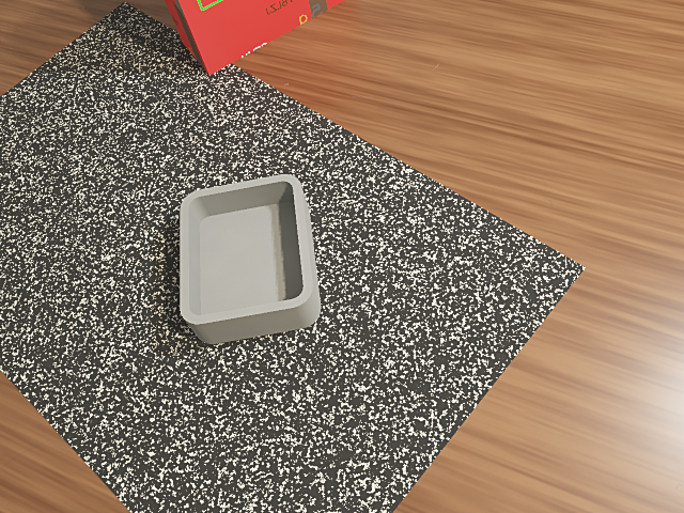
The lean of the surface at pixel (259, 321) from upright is 0 deg.
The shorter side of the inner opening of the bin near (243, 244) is 6.3 cm.
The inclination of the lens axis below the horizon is 58 deg.
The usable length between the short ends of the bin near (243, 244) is 8.0 cm.
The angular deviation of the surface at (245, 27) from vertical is 0 deg.
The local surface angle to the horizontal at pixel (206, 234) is 0 deg.
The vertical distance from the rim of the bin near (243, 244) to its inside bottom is 2.1 cm.
